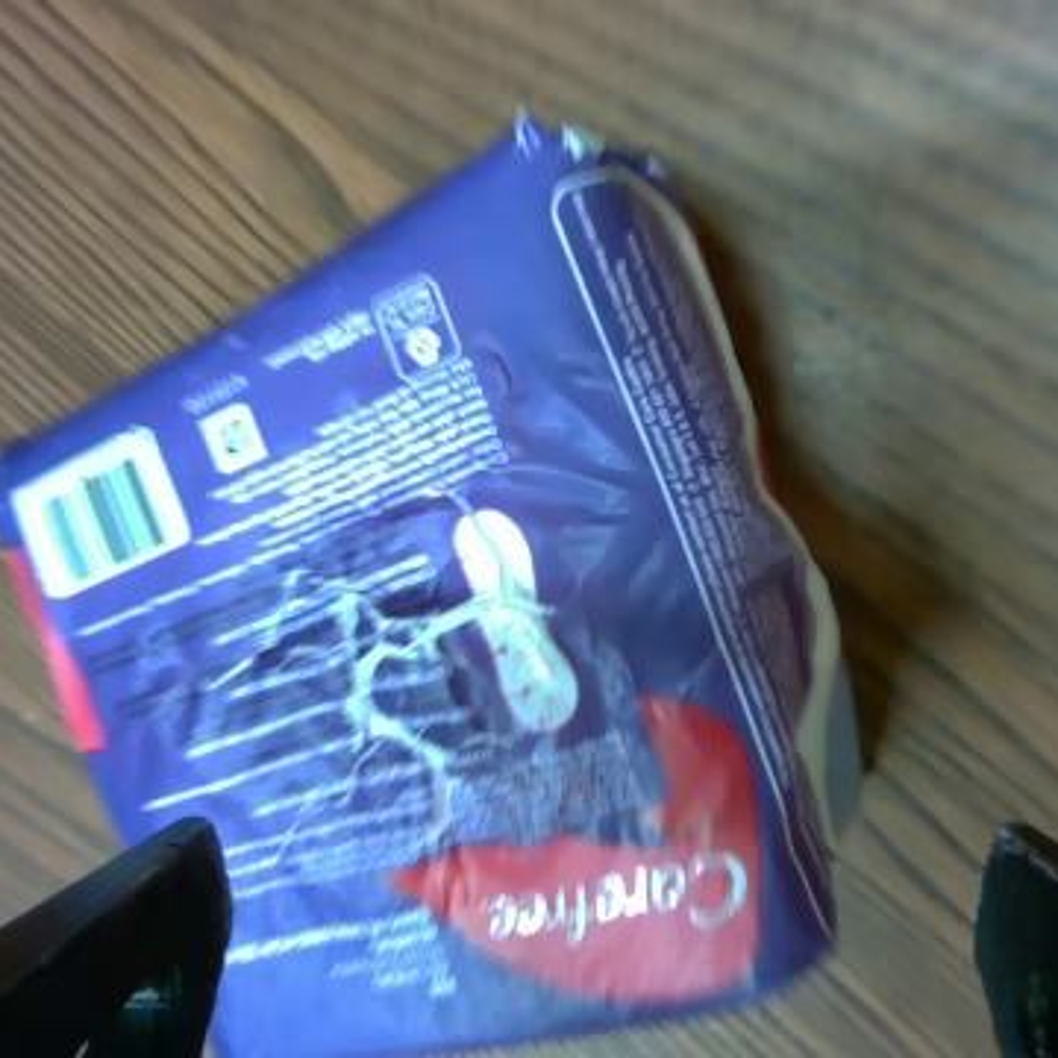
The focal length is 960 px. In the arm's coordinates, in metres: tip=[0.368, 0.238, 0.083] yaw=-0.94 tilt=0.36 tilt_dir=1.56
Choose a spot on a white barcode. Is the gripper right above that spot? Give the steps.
White barcode: at (98, 512)
Going straight down, the gripper lands at: (665, 745)
Error right in the picture ≈ -0.090 m
Error up in the picture ≈ 0.025 m
Picture right, in the arm's axes = (cos(yaw), sin(yaw)) = (cos(-0.94), sin(-0.94)) = (0.590, -0.808)
Picture up, in the arm's axes = (-sin(yaw), cos(yaw)) = (0.808, 0.590)
Move = error right × picture right + error up × picture up = -0.090 × (0.590, -0.808) + 0.025 × (0.808, 0.590) = (-0.033, 0.087) m
Goal = tip + move = (0.368, 0.238) + (-0.033, 0.087) = (0.335, 0.325) m
Length of the move = √((-0.033)² + 0.087²) = 0.093 m
Lined up (within 0.02 m)? 0.093 ≥ 0.02, so no
